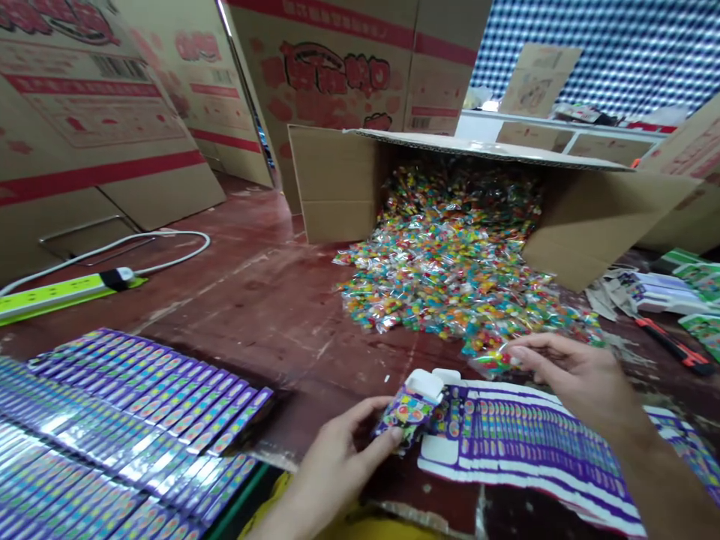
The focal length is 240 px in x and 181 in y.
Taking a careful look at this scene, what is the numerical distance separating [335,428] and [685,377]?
61.9 cm

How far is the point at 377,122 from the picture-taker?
0.716 meters

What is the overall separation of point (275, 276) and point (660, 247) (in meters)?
1.171

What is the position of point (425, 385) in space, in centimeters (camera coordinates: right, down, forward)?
(8.2, 19.2, 28.4)

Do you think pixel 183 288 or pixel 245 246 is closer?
pixel 183 288

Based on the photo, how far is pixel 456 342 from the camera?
41.1 centimetres

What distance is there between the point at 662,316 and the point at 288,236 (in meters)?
1.016

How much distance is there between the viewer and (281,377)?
1.283 ft

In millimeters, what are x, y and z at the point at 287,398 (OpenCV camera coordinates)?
(-97, 242, 363)

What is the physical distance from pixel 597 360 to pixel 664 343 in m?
0.463

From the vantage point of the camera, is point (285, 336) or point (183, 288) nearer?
point (285, 336)

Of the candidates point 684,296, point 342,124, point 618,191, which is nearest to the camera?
point 618,191

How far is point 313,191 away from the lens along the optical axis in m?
0.508

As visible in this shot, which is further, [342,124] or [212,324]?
[342,124]

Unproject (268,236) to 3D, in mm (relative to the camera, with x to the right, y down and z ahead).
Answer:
(-253, -130, 747)

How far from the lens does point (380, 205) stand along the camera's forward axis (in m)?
0.616

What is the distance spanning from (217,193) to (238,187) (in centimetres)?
22.5

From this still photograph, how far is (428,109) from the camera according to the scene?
0.775 meters

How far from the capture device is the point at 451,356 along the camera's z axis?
392 mm

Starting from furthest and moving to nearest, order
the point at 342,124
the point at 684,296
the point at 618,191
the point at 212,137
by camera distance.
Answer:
the point at 212,137
the point at 342,124
the point at 684,296
the point at 618,191

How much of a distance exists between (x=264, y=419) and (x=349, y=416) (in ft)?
0.483

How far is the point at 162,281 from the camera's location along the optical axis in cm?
59.0

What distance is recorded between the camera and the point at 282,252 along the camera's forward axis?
67.5 cm
